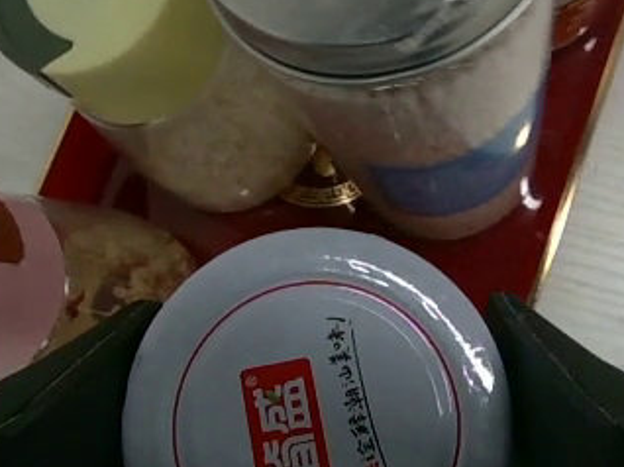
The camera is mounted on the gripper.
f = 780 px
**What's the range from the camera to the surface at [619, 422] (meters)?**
0.083 meters

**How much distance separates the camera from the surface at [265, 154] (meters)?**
0.235 meters

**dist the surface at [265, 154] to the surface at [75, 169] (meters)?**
0.077 meters

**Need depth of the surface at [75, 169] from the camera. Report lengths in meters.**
0.271 meters

